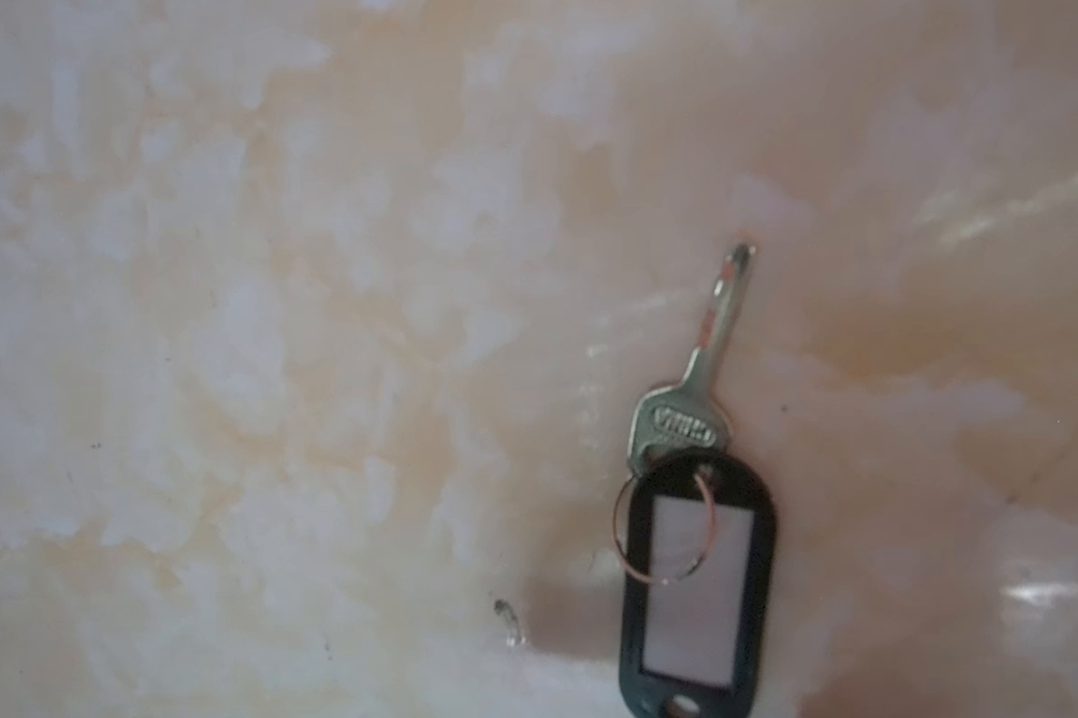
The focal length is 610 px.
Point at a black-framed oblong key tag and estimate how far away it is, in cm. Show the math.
Location: (693, 620)
Endpoints: (624, 588), (766, 605)
Span in the image = √((766 − 624)² + (605 − 588)²) = 143 px
Real span ≈ 2.2 cm
Depth = focal length × real span ÷ span in the image = 610 × 2.2 ÷ 143 = 9.4 cm
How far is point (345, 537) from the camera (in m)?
0.119
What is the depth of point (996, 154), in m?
0.070
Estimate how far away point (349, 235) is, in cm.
10.1
